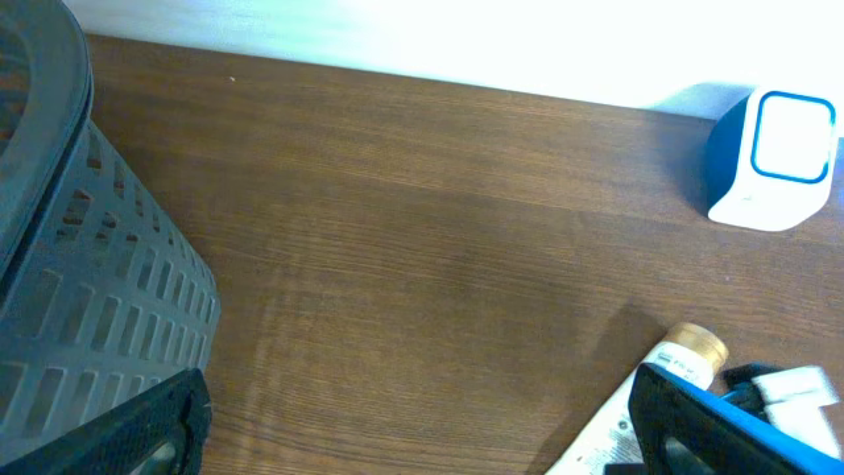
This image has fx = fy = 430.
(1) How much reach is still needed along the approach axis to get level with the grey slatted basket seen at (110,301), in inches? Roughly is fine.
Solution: 4 in
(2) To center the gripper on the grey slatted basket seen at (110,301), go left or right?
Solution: Left
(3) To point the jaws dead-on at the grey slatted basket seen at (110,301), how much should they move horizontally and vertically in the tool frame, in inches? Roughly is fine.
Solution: Left 6 in, down 2 in
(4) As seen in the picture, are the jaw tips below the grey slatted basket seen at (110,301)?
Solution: Yes
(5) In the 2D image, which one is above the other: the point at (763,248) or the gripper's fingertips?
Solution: The point at (763,248)
